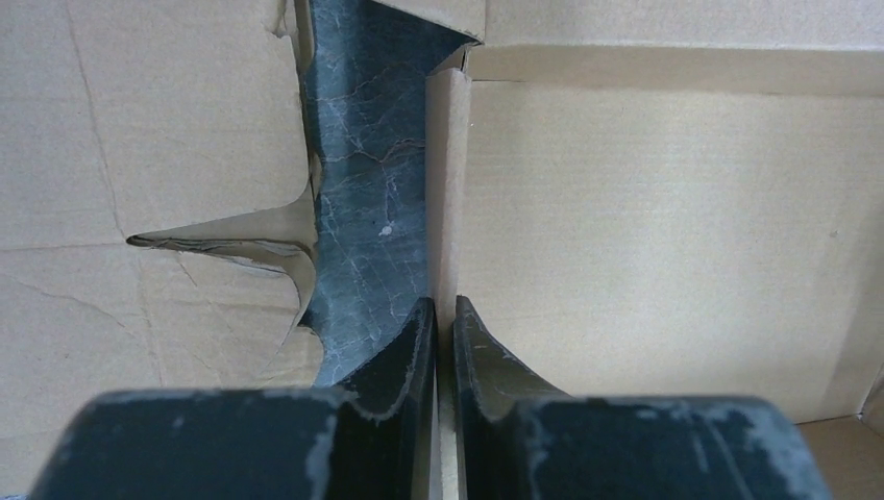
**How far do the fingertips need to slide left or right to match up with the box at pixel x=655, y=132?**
Looks like 83 mm right.

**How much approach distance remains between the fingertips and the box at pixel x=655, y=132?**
66 mm.

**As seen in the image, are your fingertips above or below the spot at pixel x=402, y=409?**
In the image, the fingertips are above the spot at pixel x=402, y=409.

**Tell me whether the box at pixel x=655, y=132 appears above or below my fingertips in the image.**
The box at pixel x=655, y=132 appears above the fingertips in the image.

